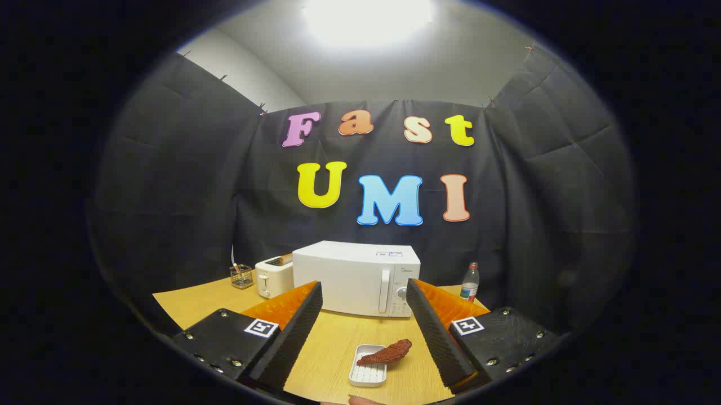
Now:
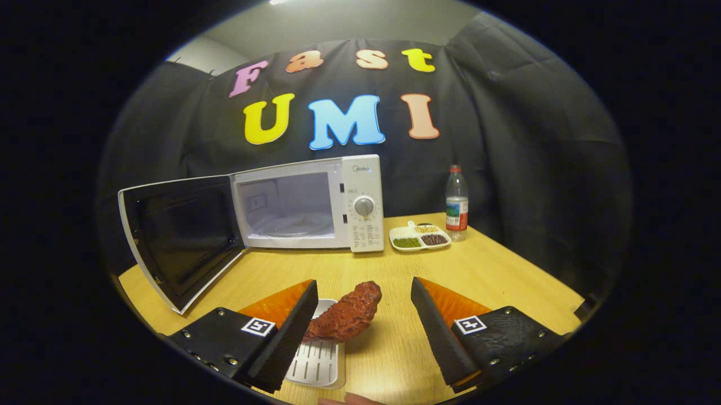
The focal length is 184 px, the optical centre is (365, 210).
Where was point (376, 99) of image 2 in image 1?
[419, 180]
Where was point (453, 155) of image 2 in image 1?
[477, 239]
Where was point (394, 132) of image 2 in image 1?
[430, 214]
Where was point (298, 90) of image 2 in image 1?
[350, 159]
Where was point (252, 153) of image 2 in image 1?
[303, 213]
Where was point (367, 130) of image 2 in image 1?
[408, 213]
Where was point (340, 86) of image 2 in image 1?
[388, 159]
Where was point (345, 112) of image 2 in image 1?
[390, 192]
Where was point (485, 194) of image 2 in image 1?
[497, 270]
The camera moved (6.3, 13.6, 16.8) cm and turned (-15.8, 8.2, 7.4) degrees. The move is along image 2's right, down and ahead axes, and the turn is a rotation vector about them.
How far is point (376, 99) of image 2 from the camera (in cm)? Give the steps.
Same point in image 1: (419, 180)
Lens distortion: too large to triangulate
Estimated depth ≈ 72.8 cm
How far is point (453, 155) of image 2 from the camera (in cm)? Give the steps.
Same point in image 1: (477, 239)
Lens distortion: too large to triangulate
Estimated depth ≈ 76.8 cm
